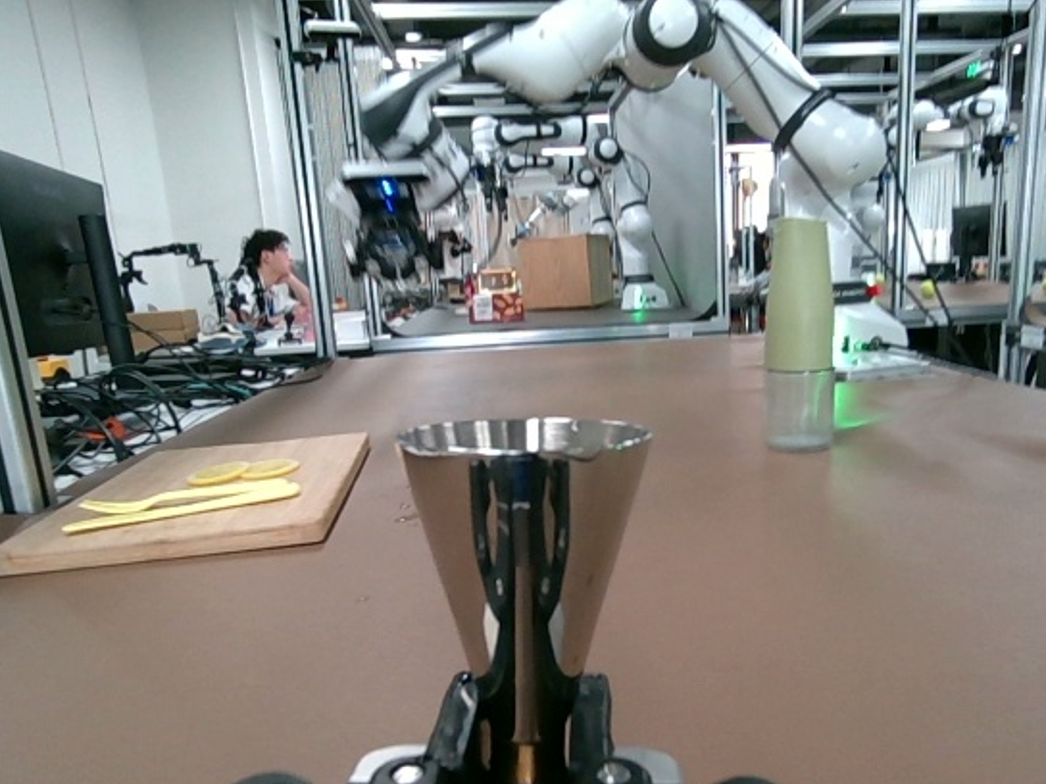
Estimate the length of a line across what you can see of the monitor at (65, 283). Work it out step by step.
Physical span ≈ 30.8 cm
Edges: (42, 166), (79, 349)
Span in pixels = sqrt((79 - 42)^2 + (349 - 166)^2) = 187 px
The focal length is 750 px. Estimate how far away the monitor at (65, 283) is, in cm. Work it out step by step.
Distance = focal length * physical span / span in pixels = 750 * 30.8 / 187 = 123.5 cm
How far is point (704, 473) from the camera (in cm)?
70.7
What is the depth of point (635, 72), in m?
1.036
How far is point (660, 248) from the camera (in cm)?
313.8
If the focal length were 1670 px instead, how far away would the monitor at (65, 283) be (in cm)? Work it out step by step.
Distance = focal length * physical span / span in pixels = 1670 * 30.8 / 187 = 275.1 cm
